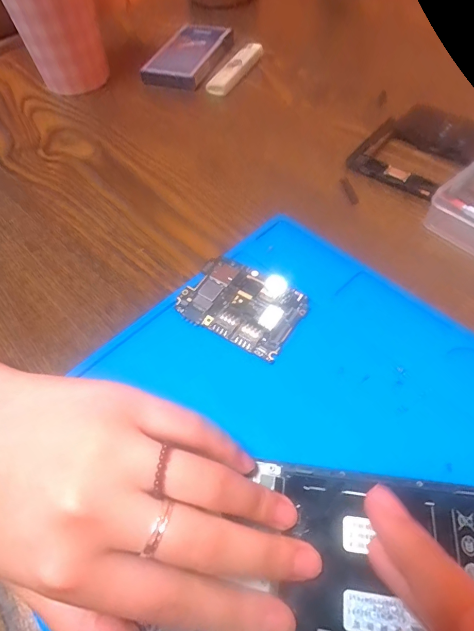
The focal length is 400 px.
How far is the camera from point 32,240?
27.4 centimetres

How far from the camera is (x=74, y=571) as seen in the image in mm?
121

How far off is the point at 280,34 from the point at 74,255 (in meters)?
0.47

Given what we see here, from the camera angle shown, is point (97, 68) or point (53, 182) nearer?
point (53, 182)

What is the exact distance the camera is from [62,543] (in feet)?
0.40

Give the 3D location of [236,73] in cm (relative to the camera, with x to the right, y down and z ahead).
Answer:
(-0.1, -22.4, 36.7)

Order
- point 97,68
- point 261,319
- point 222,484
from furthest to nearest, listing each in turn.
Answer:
point 97,68 → point 261,319 → point 222,484

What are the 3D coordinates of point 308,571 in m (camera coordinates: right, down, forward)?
(0.027, 0.097, 0.150)

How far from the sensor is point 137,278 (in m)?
0.25

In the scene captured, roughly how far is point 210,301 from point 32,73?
1.297ft

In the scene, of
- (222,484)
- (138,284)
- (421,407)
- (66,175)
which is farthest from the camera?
(66,175)

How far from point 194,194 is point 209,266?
0.08 m

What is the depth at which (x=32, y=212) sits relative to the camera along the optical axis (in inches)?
11.44

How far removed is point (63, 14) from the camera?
31.3 centimetres

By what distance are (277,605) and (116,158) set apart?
12.11 inches

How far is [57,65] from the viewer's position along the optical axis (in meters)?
0.36

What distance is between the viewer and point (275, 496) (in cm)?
16.0

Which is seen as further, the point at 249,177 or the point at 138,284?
the point at 249,177

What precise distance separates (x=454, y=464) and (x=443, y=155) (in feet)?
0.73

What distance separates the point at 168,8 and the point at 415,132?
39.8 centimetres

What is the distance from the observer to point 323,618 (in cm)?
14.6

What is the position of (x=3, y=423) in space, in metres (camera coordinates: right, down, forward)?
(-0.086, 0.040, 0.146)

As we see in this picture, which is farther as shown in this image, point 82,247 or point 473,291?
point 82,247
